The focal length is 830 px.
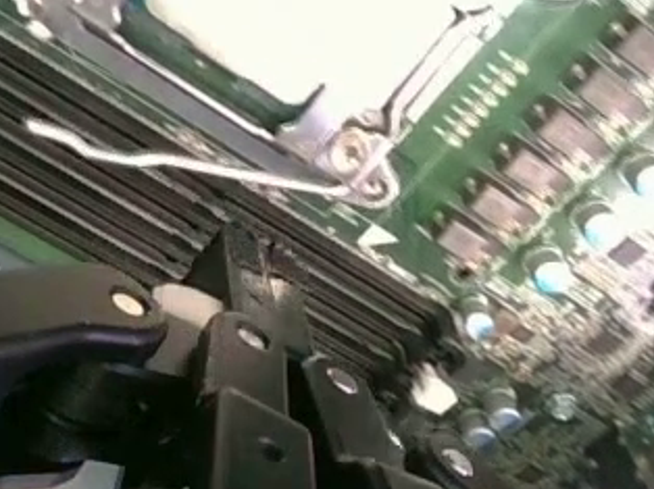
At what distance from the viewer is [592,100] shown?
18.0 centimetres

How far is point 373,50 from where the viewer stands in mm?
170

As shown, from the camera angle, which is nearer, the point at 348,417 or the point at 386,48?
the point at 348,417

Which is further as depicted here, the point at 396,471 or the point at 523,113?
the point at 523,113

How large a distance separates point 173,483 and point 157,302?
0.102 ft

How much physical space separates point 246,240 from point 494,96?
2.56 inches

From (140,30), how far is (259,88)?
27 mm

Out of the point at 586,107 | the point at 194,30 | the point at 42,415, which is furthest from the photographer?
the point at 586,107

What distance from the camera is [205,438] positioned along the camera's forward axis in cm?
8.9

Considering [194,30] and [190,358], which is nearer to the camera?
[190,358]

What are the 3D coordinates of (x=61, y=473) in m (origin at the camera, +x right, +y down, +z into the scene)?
(-0.034, 0.030, 0.102)

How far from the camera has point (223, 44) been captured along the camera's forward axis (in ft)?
0.540

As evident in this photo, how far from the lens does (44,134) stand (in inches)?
6.94

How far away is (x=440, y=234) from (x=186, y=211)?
57mm

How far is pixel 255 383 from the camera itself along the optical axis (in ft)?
0.351

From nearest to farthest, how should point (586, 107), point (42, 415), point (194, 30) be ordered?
1. point (42, 415)
2. point (194, 30)
3. point (586, 107)

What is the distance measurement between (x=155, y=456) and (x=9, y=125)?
0.101 m

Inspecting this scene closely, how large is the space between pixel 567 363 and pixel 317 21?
11.3cm

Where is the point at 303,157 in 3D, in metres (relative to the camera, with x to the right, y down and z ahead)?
(-0.006, -0.018, 0.180)

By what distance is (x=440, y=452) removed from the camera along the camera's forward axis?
12.0 cm

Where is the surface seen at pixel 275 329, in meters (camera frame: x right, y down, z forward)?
(-0.008, 0.013, 0.129)

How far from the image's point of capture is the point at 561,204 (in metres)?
0.198

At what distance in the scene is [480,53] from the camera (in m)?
0.179
